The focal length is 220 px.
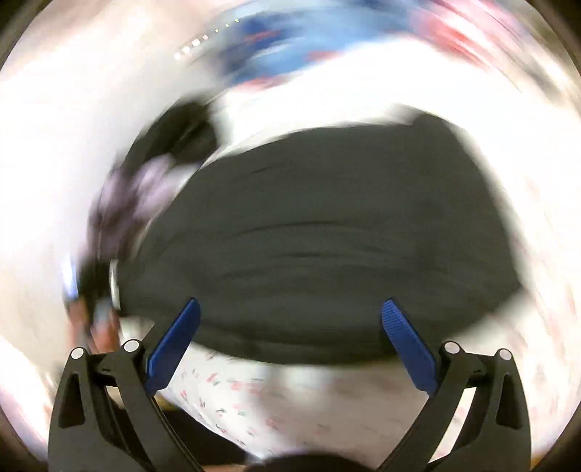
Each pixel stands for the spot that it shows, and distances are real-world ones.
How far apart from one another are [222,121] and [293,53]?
438 millimetres

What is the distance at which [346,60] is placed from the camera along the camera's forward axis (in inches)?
22.20

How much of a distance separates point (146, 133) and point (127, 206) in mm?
406

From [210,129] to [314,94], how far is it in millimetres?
402

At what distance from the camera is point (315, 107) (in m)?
0.536

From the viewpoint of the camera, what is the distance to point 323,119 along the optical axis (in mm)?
462

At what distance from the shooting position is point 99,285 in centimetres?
27.9

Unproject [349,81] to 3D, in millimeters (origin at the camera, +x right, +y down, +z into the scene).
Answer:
(175, -459, 527)

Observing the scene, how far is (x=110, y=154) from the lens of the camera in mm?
746

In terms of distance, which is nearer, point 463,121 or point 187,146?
point 463,121

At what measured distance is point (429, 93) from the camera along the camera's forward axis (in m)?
0.301

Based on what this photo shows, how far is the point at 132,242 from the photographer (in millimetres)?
473

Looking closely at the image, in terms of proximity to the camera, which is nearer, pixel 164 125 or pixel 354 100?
pixel 354 100

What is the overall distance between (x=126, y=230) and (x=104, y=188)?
0.182m

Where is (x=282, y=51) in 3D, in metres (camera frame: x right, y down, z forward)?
(-0.033, -0.802, 0.723)

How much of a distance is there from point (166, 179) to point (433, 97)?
0.709m

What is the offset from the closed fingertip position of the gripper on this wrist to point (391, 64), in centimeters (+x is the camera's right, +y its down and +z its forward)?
(29.3, -54.1, 32.8)

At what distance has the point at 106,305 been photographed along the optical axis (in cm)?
24.1

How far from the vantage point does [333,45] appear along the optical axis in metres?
0.673

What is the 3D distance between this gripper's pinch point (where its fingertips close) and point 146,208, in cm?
56.4

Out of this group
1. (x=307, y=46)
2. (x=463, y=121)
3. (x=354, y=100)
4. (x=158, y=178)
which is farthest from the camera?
(x=307, y=46)

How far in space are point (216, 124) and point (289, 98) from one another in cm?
29.6

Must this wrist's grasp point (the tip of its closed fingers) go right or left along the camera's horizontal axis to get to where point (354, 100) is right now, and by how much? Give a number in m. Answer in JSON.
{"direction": "right", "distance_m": 0.151}

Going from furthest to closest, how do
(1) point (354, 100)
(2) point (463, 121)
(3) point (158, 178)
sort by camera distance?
(3) point (158, 178), (1) point (354, 100), (2) point (463, 121)

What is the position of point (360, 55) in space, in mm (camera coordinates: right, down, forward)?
(230, -602, 533)

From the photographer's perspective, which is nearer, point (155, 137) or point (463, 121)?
point (463, 121)
